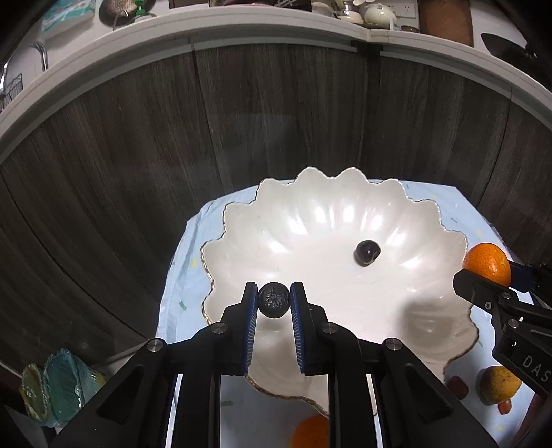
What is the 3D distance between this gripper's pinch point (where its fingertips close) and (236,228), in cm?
11.1

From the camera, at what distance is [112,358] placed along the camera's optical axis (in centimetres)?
47.7

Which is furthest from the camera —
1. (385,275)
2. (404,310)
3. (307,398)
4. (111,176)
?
(111,176)

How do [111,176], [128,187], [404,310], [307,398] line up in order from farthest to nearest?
[128,187] > [111,176] > [404,310] > [307,398]

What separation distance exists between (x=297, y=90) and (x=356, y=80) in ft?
0.664

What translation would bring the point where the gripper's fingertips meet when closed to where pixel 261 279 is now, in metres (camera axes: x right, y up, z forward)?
(-0.013, -0.014, 0.096)

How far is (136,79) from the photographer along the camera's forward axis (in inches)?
7.84

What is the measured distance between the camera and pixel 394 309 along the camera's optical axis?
0.192 meters

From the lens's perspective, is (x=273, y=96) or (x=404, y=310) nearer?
(x=404, y=310)

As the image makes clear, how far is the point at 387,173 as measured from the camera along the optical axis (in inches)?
21.16

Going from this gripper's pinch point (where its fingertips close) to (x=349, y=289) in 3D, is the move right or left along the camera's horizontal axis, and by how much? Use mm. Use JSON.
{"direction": "right", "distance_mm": 83}

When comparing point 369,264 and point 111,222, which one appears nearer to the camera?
point 369,264

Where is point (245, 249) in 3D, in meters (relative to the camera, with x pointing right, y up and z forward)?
(-0.030, -0.017, 0.229)

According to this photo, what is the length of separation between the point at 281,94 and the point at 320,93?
4.13 inches

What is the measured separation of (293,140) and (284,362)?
420 millimetres

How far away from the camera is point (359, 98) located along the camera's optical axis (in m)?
0.453

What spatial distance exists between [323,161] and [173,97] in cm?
39.3

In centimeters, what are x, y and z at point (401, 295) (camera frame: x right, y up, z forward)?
(14.4, -6.9, 20.2)

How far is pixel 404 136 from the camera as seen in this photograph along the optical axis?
1.418 feet

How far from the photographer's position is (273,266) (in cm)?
24.1

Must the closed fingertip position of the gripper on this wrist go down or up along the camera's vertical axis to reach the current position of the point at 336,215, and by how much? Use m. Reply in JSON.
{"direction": "up", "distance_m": 0.060}

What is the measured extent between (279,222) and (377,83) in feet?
1.598

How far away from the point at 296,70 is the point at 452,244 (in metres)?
0.402

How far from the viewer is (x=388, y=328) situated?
17.8cm

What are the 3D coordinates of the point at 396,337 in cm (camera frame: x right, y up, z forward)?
(12.3, -10.4, 16.9)

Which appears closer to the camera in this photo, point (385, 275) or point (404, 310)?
point (404, 310)

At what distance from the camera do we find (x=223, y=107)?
1.017ft
